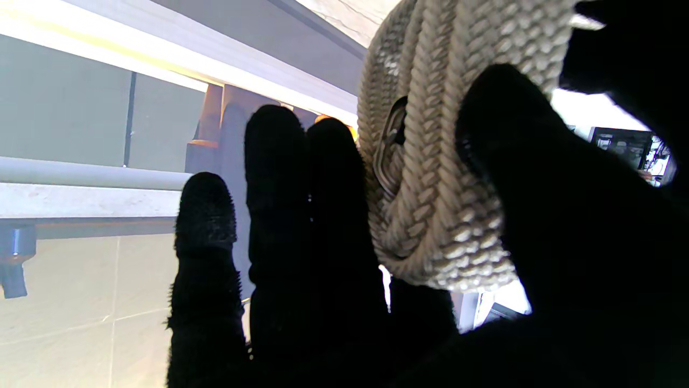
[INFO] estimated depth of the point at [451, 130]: 9 cm.
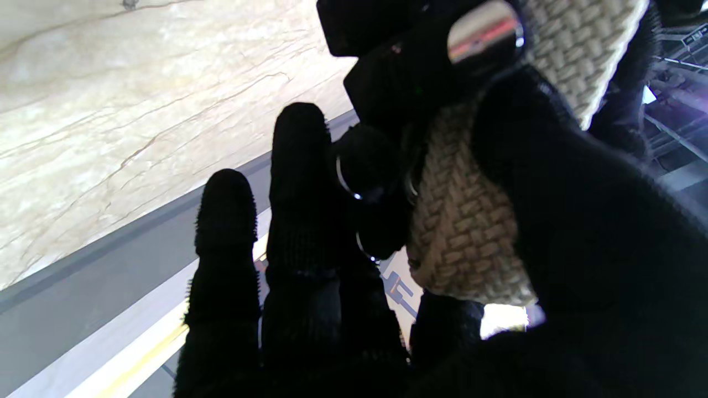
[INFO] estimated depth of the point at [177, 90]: 23 cm.
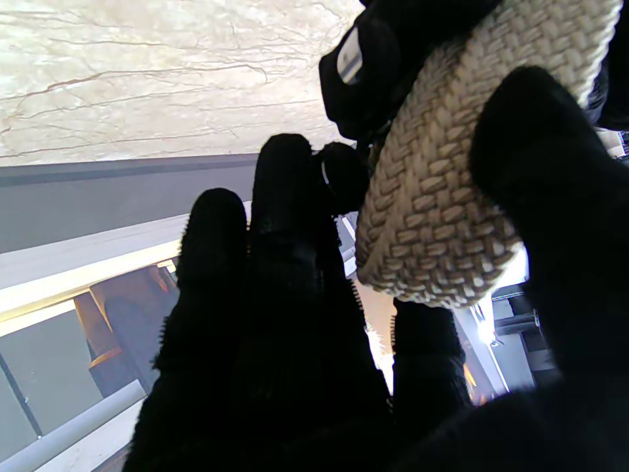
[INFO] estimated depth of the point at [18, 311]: 32 cm.
